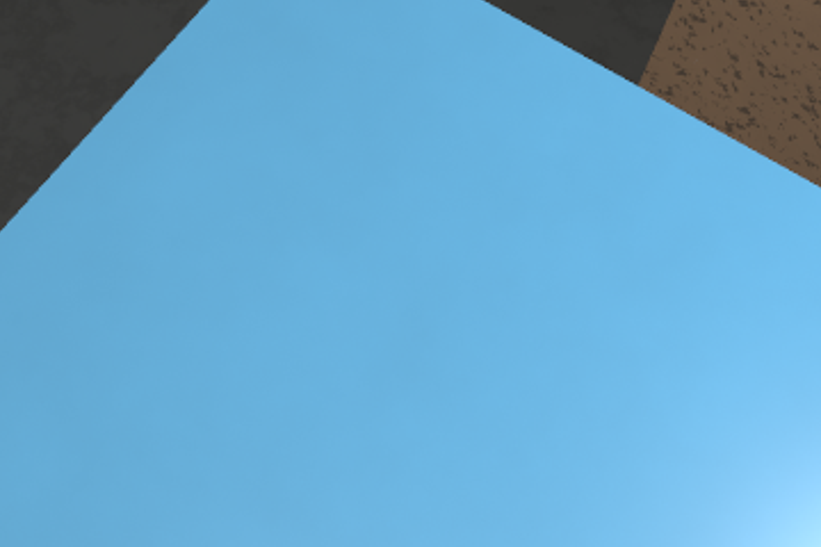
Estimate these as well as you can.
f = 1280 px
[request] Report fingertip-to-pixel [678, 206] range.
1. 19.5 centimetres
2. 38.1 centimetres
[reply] 2
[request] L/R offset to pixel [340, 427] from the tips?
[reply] 1.5 centimetres to the left.
